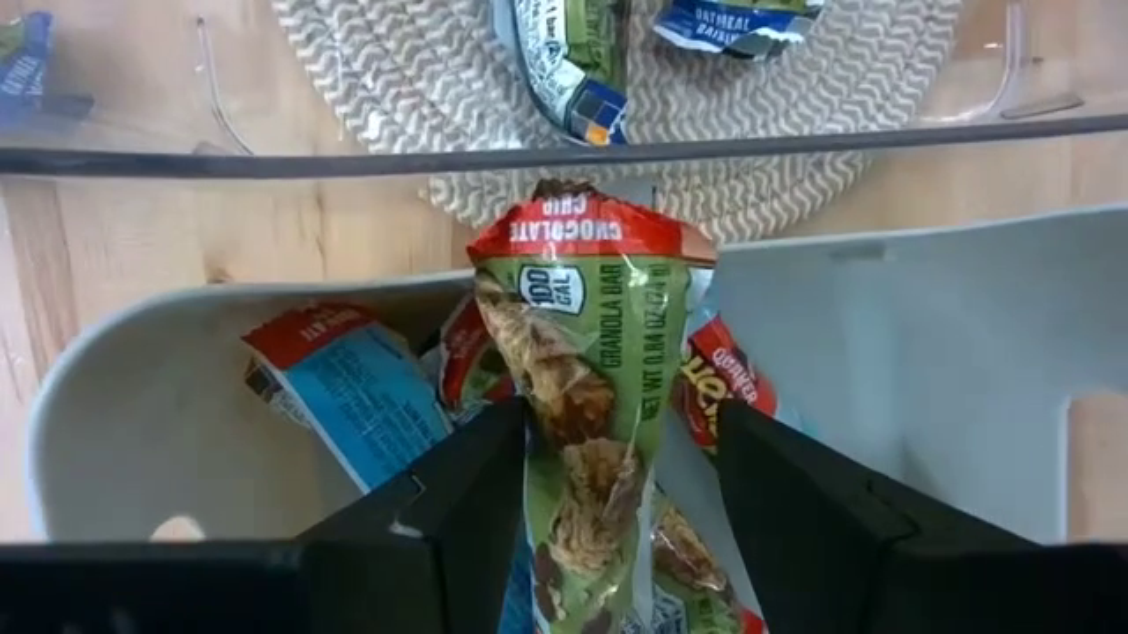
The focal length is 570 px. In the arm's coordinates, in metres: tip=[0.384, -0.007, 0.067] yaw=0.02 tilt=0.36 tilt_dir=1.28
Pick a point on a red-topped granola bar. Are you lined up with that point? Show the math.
Red-topped granola bar: pixel (587, 381)
Going straight down, the gripper lands at: (621, 421)
Error right in the image ≈ -0.009 m
Error up in the image ≈ 0.010 m
Image right, in the arm's axes = (cos(yaw), sin(yaw)) = (cos(0.02), sin(0.02)) = (1.000, 0.020)
Image up, in the arm's axes = (-sin(yaw), cos(yaw)) = (-0.020, 1.000)
Move = error right × image right + error up × image up = -0.009 × (1.000, 0.020) + 0.010 × (-0.020, 1.000) = (-0.009, 0.010) m
Goal = tip + move = (0.384, -0.007) + (-0.009, 0.010) = (0.375, 0.003) m
Length of the move = √((-0.009)² + 0.010²) = 0.013 m
Lined up (within 0.02 m)? 0.013 < 0.02, so yes
